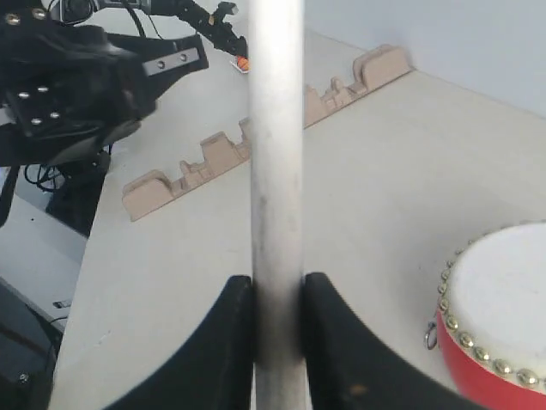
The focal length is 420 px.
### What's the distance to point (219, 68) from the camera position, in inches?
52.8 in

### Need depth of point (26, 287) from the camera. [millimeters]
1315 mm

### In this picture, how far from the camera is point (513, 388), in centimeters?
23.1 cm

